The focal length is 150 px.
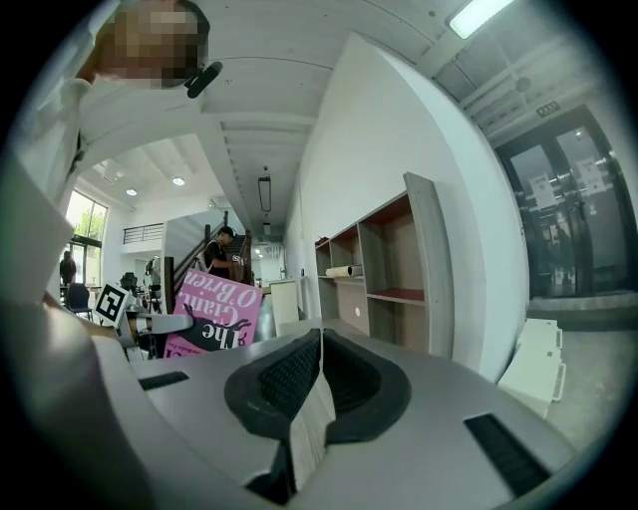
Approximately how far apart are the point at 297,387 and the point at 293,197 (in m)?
3.125

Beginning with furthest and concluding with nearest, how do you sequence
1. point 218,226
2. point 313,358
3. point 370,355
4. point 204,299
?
1. point 218,226
2. point 204,299
3. point 313,358
4. point 370,355

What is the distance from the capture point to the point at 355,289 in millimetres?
856

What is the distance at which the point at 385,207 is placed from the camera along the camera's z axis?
0.422 meters

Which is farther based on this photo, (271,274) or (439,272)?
(271,274)

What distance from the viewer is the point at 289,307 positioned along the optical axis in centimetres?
168.1

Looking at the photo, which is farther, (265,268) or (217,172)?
(265,268)

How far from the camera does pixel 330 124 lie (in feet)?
3.380

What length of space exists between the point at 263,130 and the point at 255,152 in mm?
430

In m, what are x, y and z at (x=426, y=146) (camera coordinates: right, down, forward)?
(0.340, -0.350, 0.366)

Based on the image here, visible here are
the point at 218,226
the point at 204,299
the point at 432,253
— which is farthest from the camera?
the point at 218,226

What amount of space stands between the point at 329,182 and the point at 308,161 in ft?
2.844

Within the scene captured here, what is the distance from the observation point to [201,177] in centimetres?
428.0

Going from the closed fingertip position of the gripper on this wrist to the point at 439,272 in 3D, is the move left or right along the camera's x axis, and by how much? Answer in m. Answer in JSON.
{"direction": "right", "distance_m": 0.298}

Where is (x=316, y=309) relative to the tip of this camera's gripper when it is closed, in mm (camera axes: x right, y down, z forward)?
(-46, 594, 1622)

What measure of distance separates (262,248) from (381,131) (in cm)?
437.8

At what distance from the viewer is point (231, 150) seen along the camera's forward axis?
1736 millimetres

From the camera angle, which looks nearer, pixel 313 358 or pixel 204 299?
pixel 313 358

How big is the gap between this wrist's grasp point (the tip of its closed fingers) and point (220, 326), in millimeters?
236

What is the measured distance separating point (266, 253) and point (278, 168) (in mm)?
2681

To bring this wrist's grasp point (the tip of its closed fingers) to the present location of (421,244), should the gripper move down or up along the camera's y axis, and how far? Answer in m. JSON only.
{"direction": "up", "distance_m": 0.077}

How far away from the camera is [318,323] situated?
1.035 meters

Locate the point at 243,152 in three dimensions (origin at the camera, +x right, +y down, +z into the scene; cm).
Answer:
(-114.5, -151.6, 183.8)

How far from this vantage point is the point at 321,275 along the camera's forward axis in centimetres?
111.9

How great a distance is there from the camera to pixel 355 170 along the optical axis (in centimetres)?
78.4

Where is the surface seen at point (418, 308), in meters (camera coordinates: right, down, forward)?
(0.332, 0.183, 0.447)

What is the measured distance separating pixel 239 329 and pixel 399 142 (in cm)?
76.9
